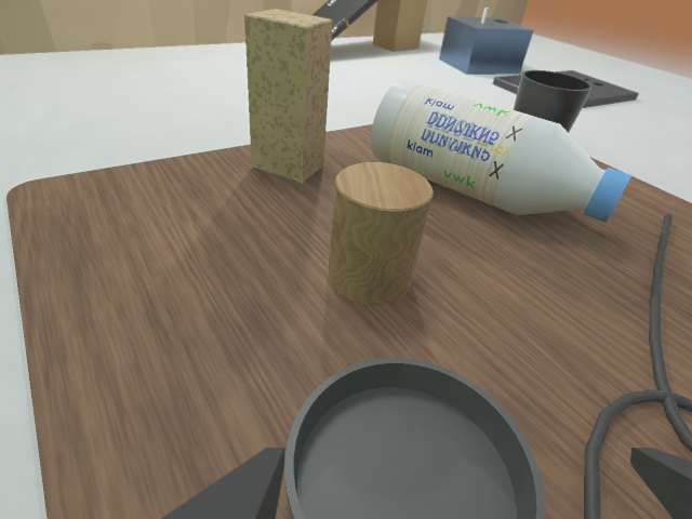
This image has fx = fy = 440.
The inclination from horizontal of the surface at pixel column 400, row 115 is 57°.
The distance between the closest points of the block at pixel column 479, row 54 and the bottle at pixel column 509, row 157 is 27.5 cm.
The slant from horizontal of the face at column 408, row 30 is 90°.
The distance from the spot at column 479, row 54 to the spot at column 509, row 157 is 36.9 cm.
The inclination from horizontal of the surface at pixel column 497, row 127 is 34°.
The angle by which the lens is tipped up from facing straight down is 52°.
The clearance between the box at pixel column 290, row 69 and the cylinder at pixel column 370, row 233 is 8.1 cm.
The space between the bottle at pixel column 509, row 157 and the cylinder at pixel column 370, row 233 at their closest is 7.6 cm.
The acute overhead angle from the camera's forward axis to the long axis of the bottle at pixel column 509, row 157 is 57°.
